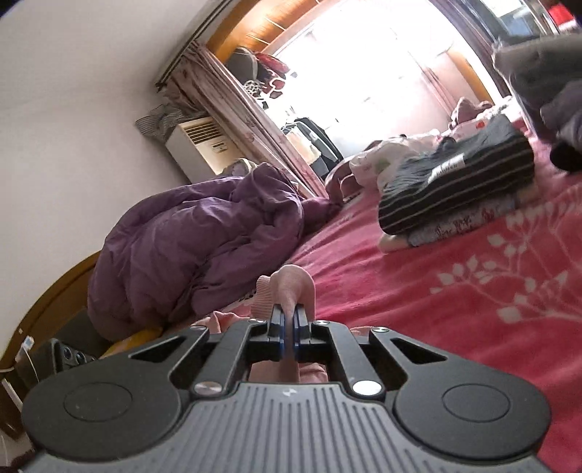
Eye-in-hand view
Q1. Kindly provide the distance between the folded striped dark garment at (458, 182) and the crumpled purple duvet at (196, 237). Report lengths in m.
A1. About 0.67 m.

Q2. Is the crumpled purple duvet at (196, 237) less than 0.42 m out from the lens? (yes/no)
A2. No.

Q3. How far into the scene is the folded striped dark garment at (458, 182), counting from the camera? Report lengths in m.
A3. About 0.22 m.

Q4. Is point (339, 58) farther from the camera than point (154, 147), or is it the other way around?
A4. Point (339, 58).

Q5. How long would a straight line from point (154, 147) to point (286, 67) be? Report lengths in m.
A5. About 1.74 m.

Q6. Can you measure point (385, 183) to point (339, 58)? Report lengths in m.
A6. About 3.01 m.

